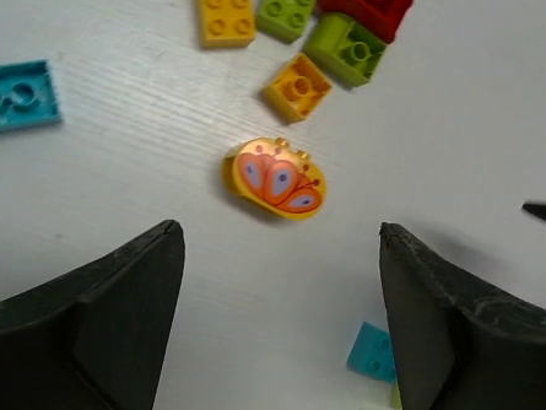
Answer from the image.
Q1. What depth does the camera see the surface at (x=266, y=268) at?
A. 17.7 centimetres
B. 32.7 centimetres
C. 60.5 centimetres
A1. B

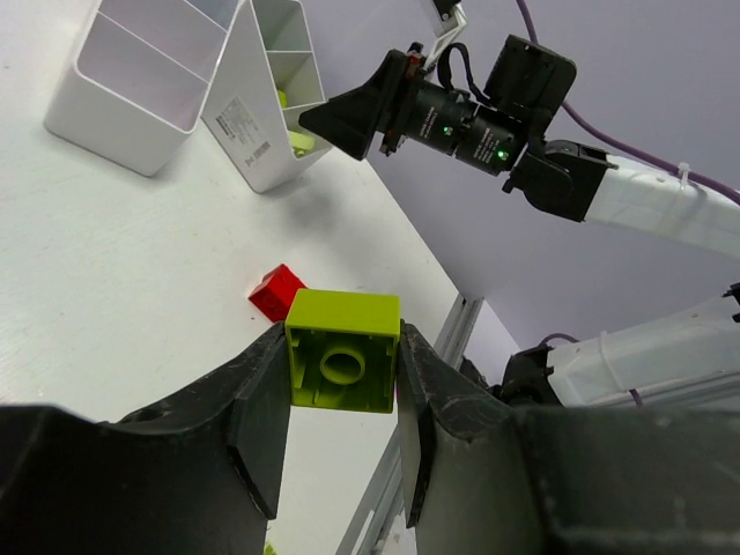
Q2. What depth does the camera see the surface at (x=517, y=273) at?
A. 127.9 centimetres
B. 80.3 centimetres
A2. B

